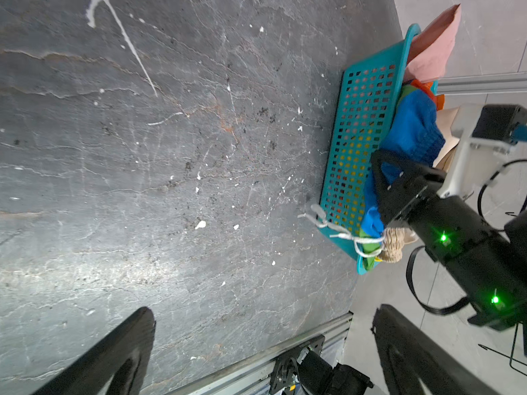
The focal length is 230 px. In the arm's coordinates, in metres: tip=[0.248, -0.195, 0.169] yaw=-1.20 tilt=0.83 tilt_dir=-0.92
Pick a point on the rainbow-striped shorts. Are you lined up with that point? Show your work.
Rainbow-striped shorts: pixel (412, 129)
Going straight down, the gripper lands at: (132, 220)
Offset right in the image ≈ 0.284 m
Offset up in the image ≈ 0.072 m
Image right, in the arm's axes = (cos(yaw), sin(yaw)) = (cos(-1.20), sin(-1.20)) = (0.362, -0.932)
Image up, in the arm's axes = (-sin(yaw), cos(yaw)) = (0.932, 0.362)
Move = offset right × image right + offset up × image up = 0.284 × (0.362, -0.932) + 0.072 × (0.932, 0.362) = (0.170, -0.239) m
Target = tip + move = (0.248, -0.195) + (0.170, -0.239) = (0.418, -0.434) m
Length of the move = √(0.170² + (-0.239)²) = 0.293 m
Lined up (within 0.02 m)? 0.293 ≥ 0.02, so no
